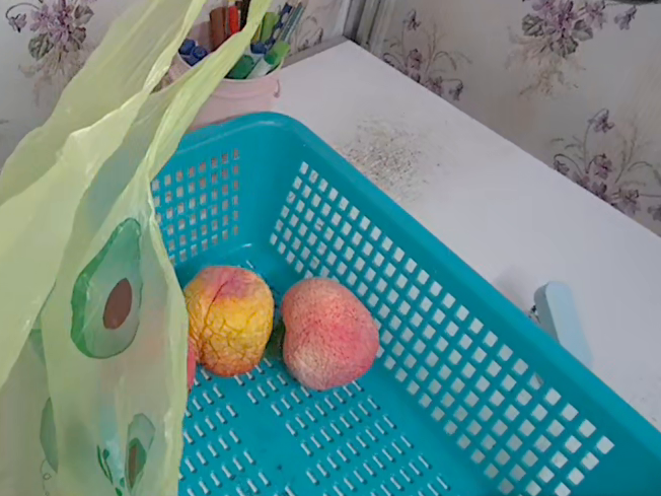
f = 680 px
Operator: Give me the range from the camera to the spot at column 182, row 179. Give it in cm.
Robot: About 49.9 cm
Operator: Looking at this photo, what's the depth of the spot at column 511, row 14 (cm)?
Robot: About 81.0 cm
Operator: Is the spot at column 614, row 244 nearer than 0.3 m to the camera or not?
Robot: No
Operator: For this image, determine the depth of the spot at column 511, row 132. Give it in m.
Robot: About 0.871 m
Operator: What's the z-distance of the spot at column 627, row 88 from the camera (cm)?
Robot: About 77.4 cm
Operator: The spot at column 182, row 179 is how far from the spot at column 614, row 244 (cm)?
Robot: About 41.2 cm
